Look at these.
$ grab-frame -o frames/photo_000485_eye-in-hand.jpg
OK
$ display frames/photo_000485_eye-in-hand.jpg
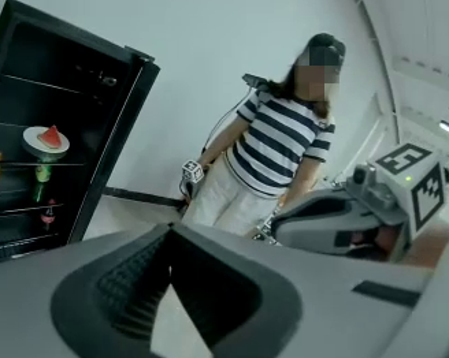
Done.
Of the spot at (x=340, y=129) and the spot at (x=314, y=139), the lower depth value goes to the spot at (x=314, y=139).
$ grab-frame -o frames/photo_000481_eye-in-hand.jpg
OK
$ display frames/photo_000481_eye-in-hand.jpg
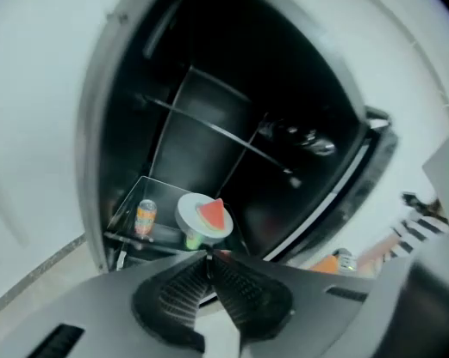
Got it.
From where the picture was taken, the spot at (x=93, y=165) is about 4.0 in away.
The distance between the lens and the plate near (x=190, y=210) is 11.8 in.
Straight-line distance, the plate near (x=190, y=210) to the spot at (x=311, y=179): 10.6 in.
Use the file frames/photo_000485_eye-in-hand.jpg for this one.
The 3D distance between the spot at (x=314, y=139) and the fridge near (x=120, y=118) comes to 32.8 in.
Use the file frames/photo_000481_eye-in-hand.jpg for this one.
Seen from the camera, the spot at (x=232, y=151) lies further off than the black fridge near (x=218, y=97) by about 3.7 in.
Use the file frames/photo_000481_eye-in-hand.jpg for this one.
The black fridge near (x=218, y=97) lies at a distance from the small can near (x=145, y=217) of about 16.8 in.
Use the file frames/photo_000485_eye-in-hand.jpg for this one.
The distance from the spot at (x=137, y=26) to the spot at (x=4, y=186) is 40.5 in.
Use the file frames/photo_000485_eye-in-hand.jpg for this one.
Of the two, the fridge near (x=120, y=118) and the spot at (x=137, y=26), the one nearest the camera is the fridge near (x=120, y=118).
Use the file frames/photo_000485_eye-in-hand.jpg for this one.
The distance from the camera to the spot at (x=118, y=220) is 53.7 in.
